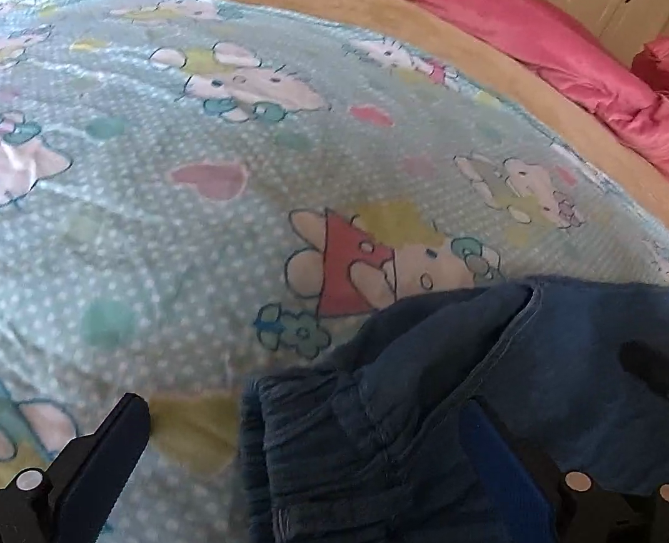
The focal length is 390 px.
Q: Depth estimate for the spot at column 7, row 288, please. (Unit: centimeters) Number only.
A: 10.8
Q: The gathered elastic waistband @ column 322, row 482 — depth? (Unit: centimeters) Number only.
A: 9.6
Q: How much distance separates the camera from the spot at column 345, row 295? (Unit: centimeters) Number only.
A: 15.5
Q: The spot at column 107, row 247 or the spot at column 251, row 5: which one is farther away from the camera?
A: spot at column 251, row 5
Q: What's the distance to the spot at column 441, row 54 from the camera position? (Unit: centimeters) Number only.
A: 42.0
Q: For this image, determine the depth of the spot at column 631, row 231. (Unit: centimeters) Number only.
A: 31.5
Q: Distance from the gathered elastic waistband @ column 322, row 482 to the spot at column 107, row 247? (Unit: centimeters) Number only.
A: 11.6
